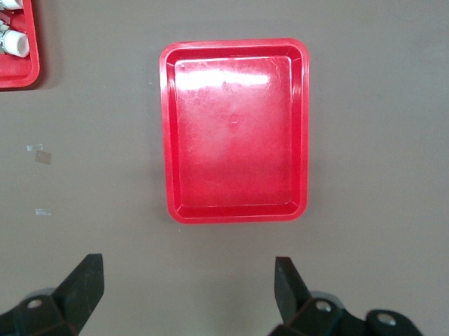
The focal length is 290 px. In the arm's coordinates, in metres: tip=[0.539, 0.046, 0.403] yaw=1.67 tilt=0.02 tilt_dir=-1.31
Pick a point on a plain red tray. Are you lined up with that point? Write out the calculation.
Plain red tray: pixel (233, 130)
Where the gripper would land: (207, 161)
Offset right in the image ≈ 0.051 m
Offset up in the image ≈ 0.060 m
Image right, in the arm's axes = (cos(yaw), sin(yaw)) = (cos(1.67), sin(1.67)) = (-0.099, 0.995)
Image up, in the arm's axes = (-sin(yaw), cos(yaw)) = (-0.995, -0.099)
Move = offset right * image right + offset up * image up = 0.051 * (-0.099, 0.995) + 0.060 * (-0.995, -0.099) = (-0.065, 0.045) m
Goal = tip + move = (0.539, 0.046) + (-0.065, 0.045) = (0.474, 0.091) m
Distance to move = sqrt((-0.065)^2 + 0.045^2) = 0.079 m
Lined up (within 0.02 m)? 0.079 >= 0.02, so no
